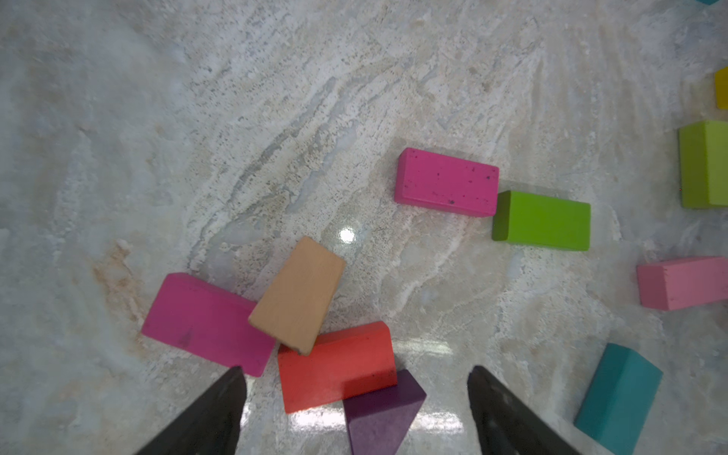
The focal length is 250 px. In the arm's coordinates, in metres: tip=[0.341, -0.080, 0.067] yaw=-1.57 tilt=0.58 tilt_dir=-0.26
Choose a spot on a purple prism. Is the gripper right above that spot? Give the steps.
Purple prism: pixel (384, 417)
Where the gripper would land: (345, 339)
Offset right in the picture ~ 0.018 m
Offset up in the picture ~ -0.033 m
Picture right, in the arm's axes = (cos(yaw), sin(yaw)) = (cos(-1.57), sin(-1.57)) = (0.001, -1.000)
Picture up, in the arm's axes = (-sin(yaw), cos(yaw)) = (1.000, 0.001)
Move = offset right * picture right + offset up * picture up = 0.018 * (0.001, -1.000) + (-0.033) * (1.000, 0.001) = (-0.033, -0.018) m
Target = tip + move = (0.341, -0.080) + (-0.033, -0.018) = (0.308, -0.098) m
Distance to move = sqrt((-0.033)**2 + (-0.018)**2) = 0.038 m
Lined up (within 0.02 m)? 0.038 >= 0.02, so no
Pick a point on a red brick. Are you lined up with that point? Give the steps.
Red brick: pixel (336, 366)
Where the gripper would land: (345, 339)
Offset right in the picture ~ -0.004 m
Offset up in the picture ~ -0.013 m
Picture right, in the arm's axes = (cos(yaw), sin(yaw)) = (cos(-1.57), sin(-1.57)) = (0.001, -1.000)
Picture up, in the arm's axes = (-sin(yaw), cos(yaw)) = (1.000, 0.001)
Move = offset right * picture right + offset up * picture up = -0.004 * (0.001, -1.000) + (-0.013) * (1.000, 0.001) = (-0.013, 0.004) m
Target = tip + move = (0.341, -0.080) + (-0.013, 0.004) = (0.328, -0.076) m
Distance to move = sqrt((-0.013)**2 + 0.004**2) = 0.014 m
Lined up (within 0.02 m)? 0.014 < 0.02, so yes
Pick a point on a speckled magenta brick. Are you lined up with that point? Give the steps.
Speckled magenta brick: pixel (447, 182)
Where the gripper would land: (345, 339)
Offset right in the picture ~ 0.059 m
Offset up in the picture ~ 0.081 m
Picture right, in the arm's axes = (cos(yaw), sin(yaw)) = (cos(-1.57), sin(-1.57)) = (0.001, -1.000)
Picture up, in the arm's axes = (-sin(yaw), cos(yaw)) = (1.000, 0.001)
Move = offset right * picture right + offset up * picture up = 0.059 * (0.001, -1.000) + 0.081 * (1.000, 0.001) = (0.081, -0.059) m
Target = tip + move = (0.341, -0.080) + (0.081, -0.059) = (0.422, -0.139) m
Distance to move = sqrt(0.081**2 + (-0.059)**2) = 0.100 m
Lined up (within 0.02 m)? 0.100 >= 0.02, so no
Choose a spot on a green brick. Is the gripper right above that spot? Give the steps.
Green brick: pixel (541, 221)
Where the gripper would land: (345, 339)
Offset right in the picture ~ 0.122 m
Offset up in the picture ~ 0.061 m
Picture right, in the arm's axes = (cos(yaw), sin(yaw)) = (cos(-1.57), sin(-1.57)) = (0.001, -1.000)
Picture up, in the arm's axes = (-sin(yaw), cos(yaw)) = (1.000, 0.001)
Move = offset right * picture right + offset up * picture up = 0.122 * (0.001, -1.000) + 0.061 * (1.000, 0.001) = (0.061, -0.122) m
Target = tip + move = (0.341, -0.080) + (0.061, -0.122) = (0.402, -0.202) m
Distance to move = sqrt(0.061**2 + (-0.122)**2) = 0.136 m
Lined up (within 0.02 m)? 0.136 >= 0.02, so no
